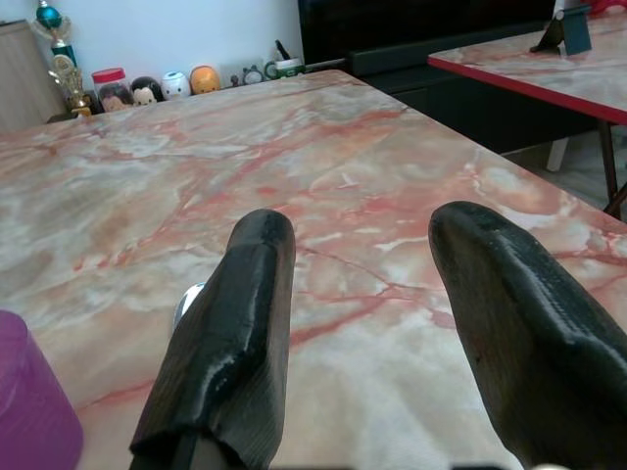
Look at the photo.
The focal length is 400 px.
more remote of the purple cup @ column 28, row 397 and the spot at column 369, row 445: spot at column 369, row 445
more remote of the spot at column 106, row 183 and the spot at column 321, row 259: spot at column 106, row 183
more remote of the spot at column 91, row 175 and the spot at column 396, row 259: spot at column 91, row 175
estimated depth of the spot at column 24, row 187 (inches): 21.6
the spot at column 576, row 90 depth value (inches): 23.4
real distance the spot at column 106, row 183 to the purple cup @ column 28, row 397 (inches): 15.8
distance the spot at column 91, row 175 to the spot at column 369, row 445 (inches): 20.5
